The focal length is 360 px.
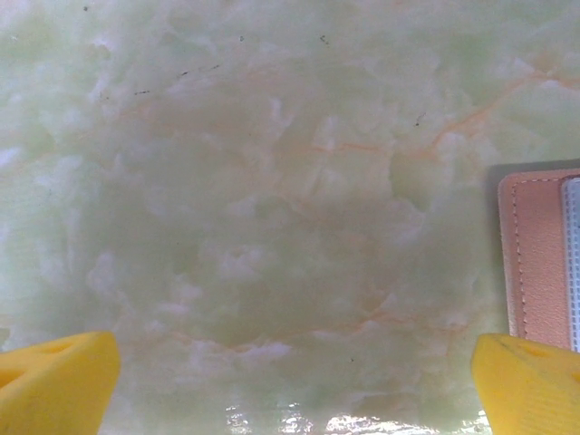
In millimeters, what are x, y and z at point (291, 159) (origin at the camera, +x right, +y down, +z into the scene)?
(0, -20, 121)

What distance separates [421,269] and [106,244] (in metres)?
0.109

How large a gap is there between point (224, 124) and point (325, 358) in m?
0.086

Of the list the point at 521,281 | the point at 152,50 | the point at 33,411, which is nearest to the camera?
the point at 33,411

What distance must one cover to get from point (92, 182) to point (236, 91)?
6.2 centimetres

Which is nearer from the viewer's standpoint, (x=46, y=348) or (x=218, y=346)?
(x=46, y=348)

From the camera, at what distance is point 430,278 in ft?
0.375

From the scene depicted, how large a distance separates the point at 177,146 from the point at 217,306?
0.058 metres

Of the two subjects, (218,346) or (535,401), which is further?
(218,346)

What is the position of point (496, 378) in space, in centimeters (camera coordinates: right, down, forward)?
(4.8, 3.7, 8.1)

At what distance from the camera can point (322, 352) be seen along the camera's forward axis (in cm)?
11.7

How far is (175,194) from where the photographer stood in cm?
12.5

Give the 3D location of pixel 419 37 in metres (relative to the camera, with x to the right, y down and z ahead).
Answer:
(0.043, -0.060, 0.119)

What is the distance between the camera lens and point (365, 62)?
120mm

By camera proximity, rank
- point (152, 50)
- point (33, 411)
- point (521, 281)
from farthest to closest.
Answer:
point (152, 50)
point (521, 281)
point (33, 411)

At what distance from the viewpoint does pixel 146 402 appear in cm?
12.2

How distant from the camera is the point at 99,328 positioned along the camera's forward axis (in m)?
0.125

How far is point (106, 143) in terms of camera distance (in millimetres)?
128

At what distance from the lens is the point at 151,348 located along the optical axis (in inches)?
4.83

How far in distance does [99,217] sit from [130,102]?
0.043 m

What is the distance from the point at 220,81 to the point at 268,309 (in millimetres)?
81

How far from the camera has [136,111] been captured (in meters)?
0.128
